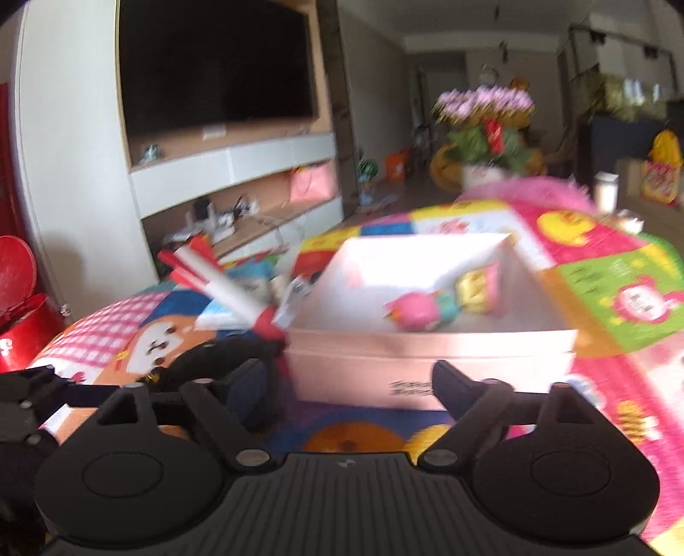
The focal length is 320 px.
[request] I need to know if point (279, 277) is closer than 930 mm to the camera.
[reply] Yes.
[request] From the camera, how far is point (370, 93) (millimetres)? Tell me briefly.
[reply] Point (370, 93) sits 3462 mm from the camera.
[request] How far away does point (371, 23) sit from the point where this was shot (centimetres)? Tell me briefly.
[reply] Looking through the camera, point (371, 23) is about 320.5 cm away.
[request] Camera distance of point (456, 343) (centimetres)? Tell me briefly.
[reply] Relative to the camera, point (456, 343) sits at a depth of 18.6 cm.
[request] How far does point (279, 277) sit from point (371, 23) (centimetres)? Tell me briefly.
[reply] In the real scene, point (371, 23) and point (279, 277) are separated by 457.0 cm, point to point.
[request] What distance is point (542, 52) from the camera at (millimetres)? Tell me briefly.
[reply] Point (542, 52) is at a depth of 3336 mm.
